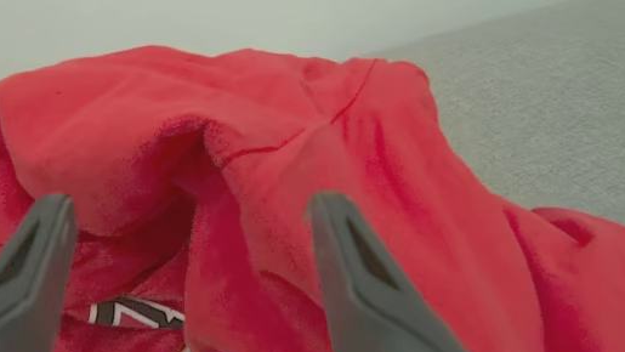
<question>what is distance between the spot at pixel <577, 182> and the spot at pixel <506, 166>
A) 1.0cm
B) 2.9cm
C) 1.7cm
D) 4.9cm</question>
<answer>B) 2.9cm</answer>
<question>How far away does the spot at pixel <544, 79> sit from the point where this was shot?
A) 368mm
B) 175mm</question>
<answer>A) 368mm</answer>
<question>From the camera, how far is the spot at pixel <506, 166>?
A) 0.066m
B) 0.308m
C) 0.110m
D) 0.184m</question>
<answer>B) 0.308m</answer>
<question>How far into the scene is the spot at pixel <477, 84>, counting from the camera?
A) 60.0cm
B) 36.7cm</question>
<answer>B) 36.7cm</answer>
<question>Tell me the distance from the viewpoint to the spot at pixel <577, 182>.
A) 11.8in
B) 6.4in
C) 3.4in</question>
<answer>A) 11.8in</answer>
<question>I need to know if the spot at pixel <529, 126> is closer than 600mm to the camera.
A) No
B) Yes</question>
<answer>B) Yes</answer>
